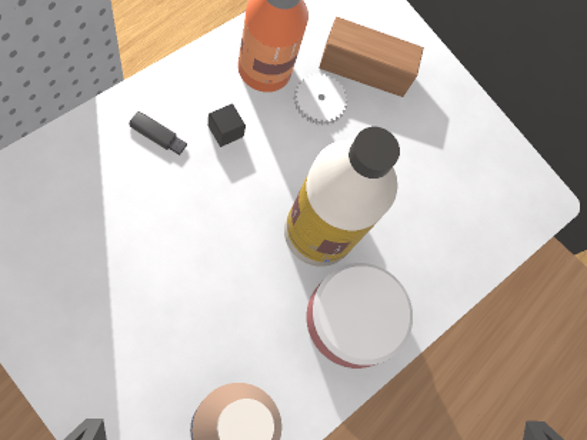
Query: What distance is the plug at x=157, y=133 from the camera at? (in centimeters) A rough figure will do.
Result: About 53 centimeters
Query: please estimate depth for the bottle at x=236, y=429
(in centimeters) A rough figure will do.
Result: About 32 centimeters
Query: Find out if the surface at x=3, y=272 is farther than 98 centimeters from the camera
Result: No
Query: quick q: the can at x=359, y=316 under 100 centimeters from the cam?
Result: Yes
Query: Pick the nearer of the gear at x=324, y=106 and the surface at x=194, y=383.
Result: The surface at x=194, y=383
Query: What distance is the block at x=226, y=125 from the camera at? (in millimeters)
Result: About 533 millimeters
